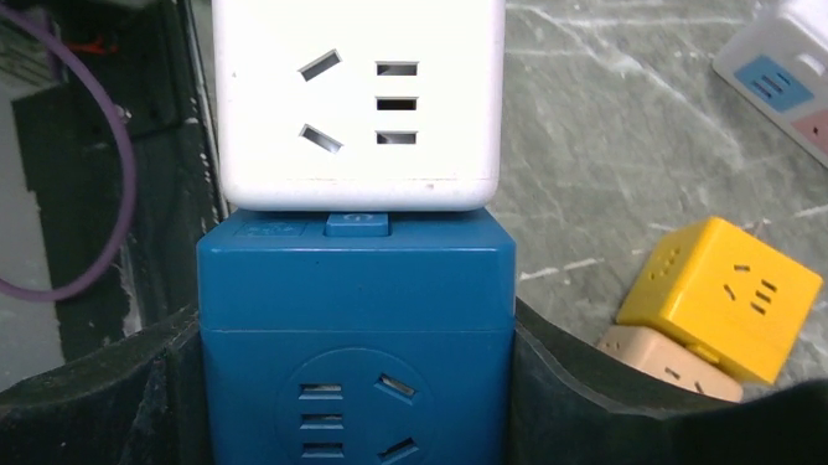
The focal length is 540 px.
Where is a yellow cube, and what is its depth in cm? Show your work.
Location: (719, 296)
Edge pixels: (693, 354), (751, 236)
Size in the image = sqrt((751 - 693)^2 + (354 - 236)^2) = 131 px
Real size: about 6.3 cm
Depth = focal length * real size / size in the image = 540 * 6.3 / 131 = 26.0 cm
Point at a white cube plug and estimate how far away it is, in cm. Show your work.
Location: (360, 92)
Edge pixels: (213, 67), (502, 67)
Size in the image = 502 - 213 = 289 px
Real size: about 5.4 cm
Depth = focal length * real size / size in the image = 540 * 5.4 / 289 = 10.1 cm
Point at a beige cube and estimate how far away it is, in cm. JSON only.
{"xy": [663, 365], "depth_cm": 25.7}
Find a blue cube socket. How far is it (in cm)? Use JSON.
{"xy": [353, 383], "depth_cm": 9.9}
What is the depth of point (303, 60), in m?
0.098
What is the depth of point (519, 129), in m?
0.332
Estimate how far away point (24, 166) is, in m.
0.358
